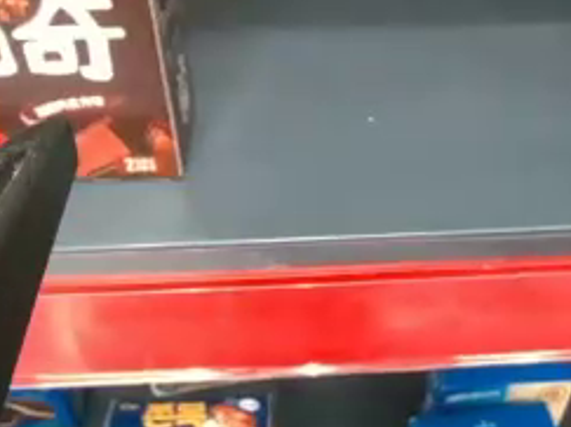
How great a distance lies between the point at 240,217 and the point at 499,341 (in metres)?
0.103

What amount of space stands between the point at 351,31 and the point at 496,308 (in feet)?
0.484

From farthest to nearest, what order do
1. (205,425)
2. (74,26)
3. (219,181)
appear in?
(205,425)
(219,181)
(74,26)

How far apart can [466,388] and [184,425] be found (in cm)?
20.3

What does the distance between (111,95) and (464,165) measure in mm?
132

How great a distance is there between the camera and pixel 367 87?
0.321 metres

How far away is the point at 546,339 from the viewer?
0.273 metres

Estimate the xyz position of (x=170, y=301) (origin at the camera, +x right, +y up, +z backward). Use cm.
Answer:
(-3.9, -3.0, -26.4)

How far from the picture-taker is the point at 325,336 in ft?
0.889

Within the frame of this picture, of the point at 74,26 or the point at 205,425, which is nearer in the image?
the point at 74,26

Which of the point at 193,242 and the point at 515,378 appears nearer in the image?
the point at 193,242

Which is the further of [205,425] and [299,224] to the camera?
[205,425]

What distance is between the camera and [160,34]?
24.3cm

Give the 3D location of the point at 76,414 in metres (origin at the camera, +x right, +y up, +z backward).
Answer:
(-0.180, -0.174, -0.674)

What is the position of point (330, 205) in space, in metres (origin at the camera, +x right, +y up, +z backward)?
(0.017, 0.003, -0.279)

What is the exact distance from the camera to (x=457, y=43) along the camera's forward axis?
33.9cm

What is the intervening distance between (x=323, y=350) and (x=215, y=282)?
0.153 feet

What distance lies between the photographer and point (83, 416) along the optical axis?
0.686 metres

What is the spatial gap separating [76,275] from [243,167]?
7.3cm

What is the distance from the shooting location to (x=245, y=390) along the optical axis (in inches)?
20.72

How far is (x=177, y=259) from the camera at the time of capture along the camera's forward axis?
26.8cm

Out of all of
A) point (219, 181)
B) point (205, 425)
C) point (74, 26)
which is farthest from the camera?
point (205, 425)

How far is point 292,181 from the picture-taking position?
0.942ft
